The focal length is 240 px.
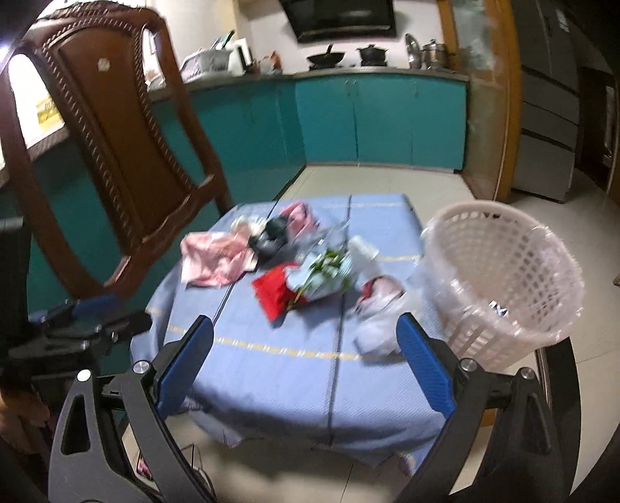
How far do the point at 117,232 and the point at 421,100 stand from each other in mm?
1908

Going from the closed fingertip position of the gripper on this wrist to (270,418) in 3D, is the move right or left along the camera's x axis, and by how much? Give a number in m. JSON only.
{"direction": "left", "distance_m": 0.040}

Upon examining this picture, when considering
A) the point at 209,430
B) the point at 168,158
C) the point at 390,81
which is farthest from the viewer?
the point at 390,81

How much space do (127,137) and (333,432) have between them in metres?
0.510

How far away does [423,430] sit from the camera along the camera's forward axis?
0.556 ft

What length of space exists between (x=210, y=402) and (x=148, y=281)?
24.5 cm

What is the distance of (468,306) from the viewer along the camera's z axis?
7.66 inches

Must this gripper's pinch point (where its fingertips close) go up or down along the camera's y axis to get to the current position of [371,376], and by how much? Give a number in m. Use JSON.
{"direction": "down", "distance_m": 0.091}

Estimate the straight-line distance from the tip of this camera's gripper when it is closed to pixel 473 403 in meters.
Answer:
0.095

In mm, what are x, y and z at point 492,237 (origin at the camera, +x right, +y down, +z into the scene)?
(341, -27, 342)

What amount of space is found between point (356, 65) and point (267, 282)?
2.134 meters

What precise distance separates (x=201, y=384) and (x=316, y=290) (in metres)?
0.181

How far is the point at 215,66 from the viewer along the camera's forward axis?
806mm

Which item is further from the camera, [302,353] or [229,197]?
[229,197]

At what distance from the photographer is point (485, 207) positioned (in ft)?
1.106

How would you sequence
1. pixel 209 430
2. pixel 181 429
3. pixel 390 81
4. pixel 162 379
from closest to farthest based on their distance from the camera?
pixel 162 379, pixel 209 430, pixel 181 429, pixel 390 81

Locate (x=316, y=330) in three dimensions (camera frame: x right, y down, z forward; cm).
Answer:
(1.1, 9.1, 26.7)

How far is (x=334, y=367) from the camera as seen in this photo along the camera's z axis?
229 mm

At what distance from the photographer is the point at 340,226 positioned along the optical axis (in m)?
0.404

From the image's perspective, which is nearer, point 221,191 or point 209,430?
point 209,430

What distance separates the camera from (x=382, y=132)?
5.316 ft

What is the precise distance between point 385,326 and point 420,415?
10.2cm

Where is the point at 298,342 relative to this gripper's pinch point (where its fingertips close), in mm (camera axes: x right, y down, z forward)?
(-11, 67, 130)

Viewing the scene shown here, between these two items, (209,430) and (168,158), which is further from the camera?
(168,158)

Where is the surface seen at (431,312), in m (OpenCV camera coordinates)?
(0.148, 0.072, 0.250)

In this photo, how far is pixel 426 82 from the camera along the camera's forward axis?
48.92 inches

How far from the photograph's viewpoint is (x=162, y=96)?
0.505 metres
